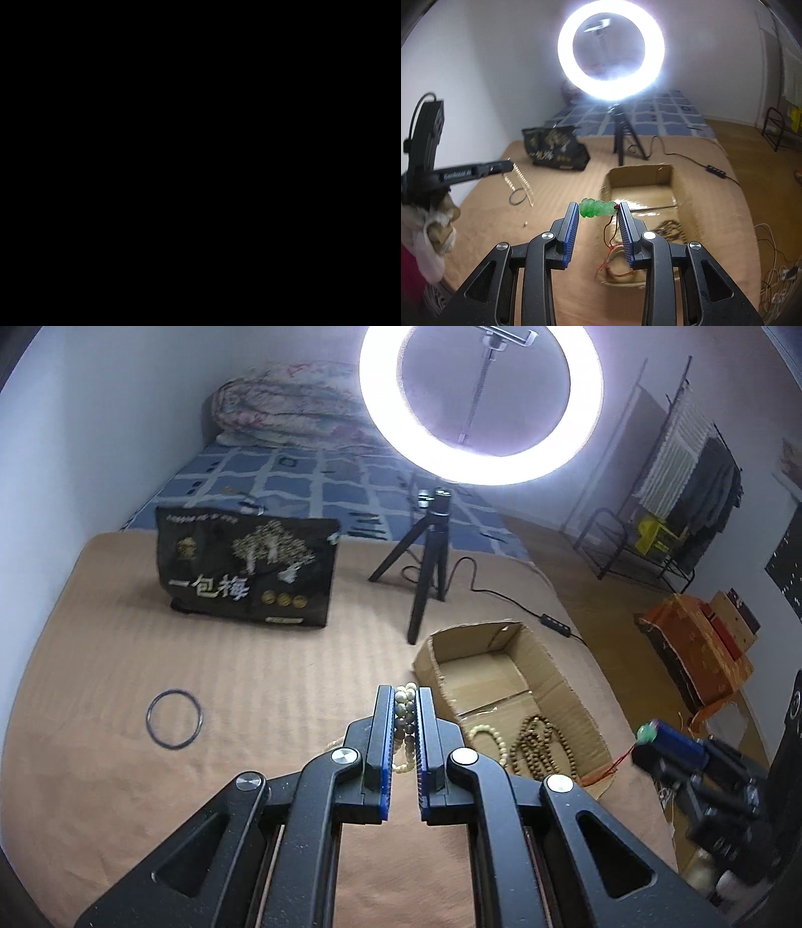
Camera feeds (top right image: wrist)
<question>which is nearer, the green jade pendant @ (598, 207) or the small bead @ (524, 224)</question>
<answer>The green jade pendant.</answer>
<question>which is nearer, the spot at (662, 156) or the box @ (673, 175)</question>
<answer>The box @ (673, 175).</answer>
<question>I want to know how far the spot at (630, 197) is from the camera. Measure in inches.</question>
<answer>14.3 inches.</answer>
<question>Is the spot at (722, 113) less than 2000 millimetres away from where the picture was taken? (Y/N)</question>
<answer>Y.</answer>
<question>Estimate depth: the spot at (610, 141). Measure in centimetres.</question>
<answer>60.1 centimetres.</answer>
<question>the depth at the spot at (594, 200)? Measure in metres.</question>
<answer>0.125 metres.</answer>
